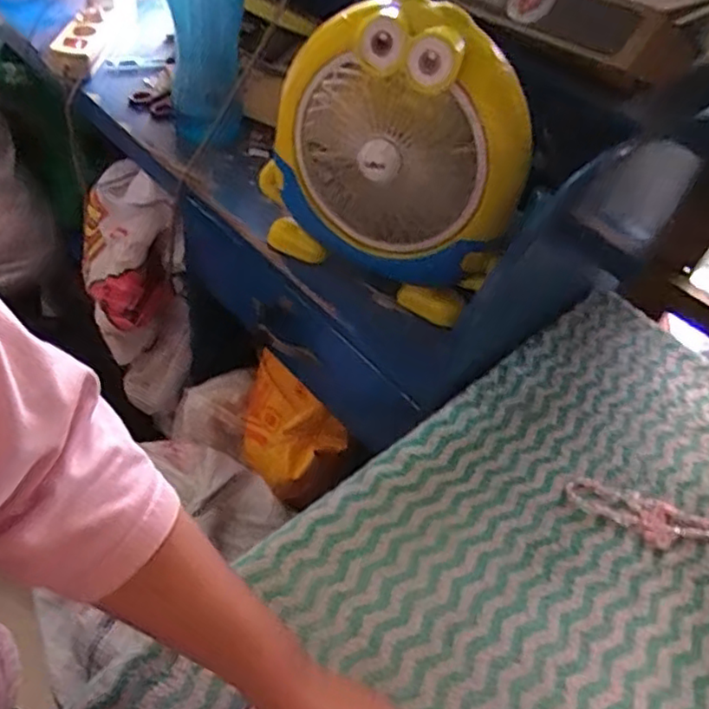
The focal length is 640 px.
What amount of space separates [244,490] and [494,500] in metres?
0.354

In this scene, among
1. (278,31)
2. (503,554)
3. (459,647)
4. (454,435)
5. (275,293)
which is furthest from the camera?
(278,31)

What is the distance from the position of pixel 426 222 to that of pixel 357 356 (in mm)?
147

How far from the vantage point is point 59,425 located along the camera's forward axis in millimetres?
318

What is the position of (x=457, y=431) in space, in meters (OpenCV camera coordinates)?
(0.088, 0.066, 0.561)

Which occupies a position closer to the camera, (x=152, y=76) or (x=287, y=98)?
(x=287, y=98)

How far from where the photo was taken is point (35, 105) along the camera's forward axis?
0.978m

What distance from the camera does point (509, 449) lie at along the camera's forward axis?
557 mm

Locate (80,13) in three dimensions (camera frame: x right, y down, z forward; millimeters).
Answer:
(-368, -457, 842)

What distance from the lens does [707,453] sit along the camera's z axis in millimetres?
582

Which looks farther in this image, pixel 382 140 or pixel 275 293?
pixel 275 293

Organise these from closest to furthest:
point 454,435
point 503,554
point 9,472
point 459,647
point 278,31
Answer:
point 9,472 < point 459,647 < point 503,554 < point 454,435 < point 278,31

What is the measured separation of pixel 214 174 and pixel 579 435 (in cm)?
49.9

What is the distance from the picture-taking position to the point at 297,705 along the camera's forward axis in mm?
359

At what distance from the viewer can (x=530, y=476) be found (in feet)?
1.785

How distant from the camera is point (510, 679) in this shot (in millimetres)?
441

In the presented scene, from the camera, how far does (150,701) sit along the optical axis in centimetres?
41.4

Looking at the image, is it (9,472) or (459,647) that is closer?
(9,472)

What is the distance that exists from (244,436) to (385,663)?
521 millimetres

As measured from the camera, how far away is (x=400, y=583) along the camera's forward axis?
47.8cm

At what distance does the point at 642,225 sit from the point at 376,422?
45.0cm

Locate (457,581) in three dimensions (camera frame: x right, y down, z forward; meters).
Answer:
(0.075, 0.166, 0.479)
